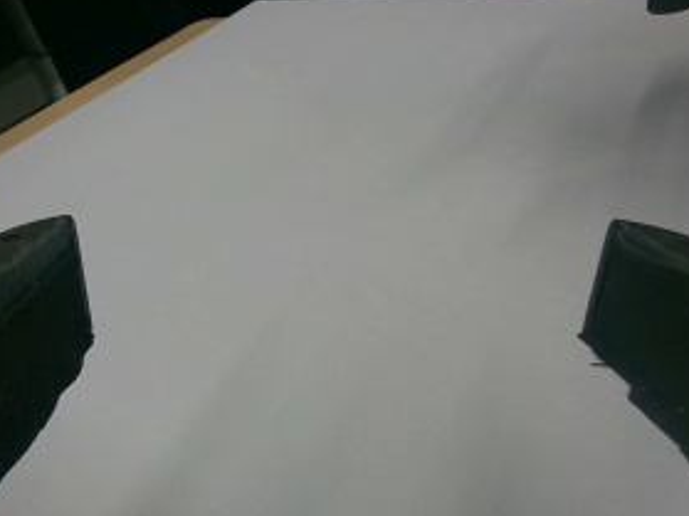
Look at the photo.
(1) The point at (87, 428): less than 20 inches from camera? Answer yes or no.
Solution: Yes.
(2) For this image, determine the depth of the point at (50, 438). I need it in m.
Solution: 0.196 metres or so.
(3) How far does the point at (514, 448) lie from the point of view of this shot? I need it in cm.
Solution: It's about 17.4 centimetres away.
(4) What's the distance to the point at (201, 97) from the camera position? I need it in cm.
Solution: The point at (201, 97) sits about 43.5 centimetres away.
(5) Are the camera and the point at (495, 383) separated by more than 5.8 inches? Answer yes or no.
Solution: Yes.
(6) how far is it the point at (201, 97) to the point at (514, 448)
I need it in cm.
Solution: It's about 36.8 centimetres.
